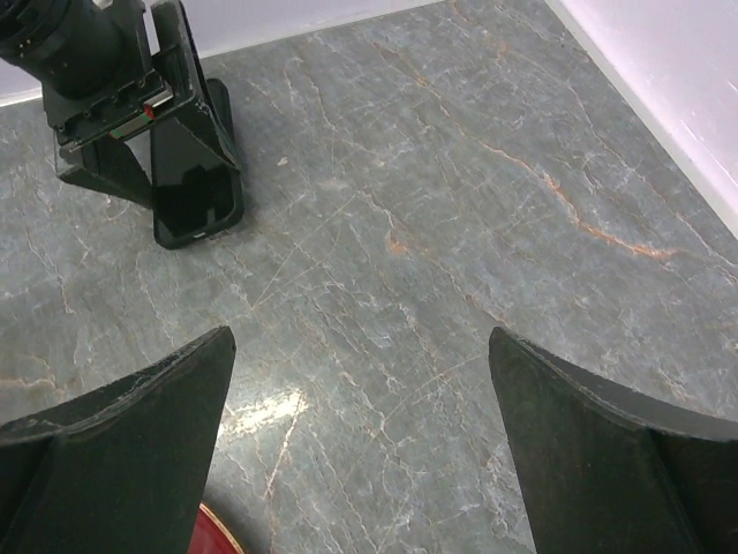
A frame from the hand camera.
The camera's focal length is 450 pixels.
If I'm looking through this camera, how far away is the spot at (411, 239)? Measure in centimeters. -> 36.2cm.
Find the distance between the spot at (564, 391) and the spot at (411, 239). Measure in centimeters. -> 27.3cm.
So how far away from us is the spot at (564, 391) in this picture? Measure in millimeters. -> 94mm.
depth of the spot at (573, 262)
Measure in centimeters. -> 35.5cm.
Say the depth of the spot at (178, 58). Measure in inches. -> 11.3in.
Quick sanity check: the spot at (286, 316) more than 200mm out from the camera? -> Yes.
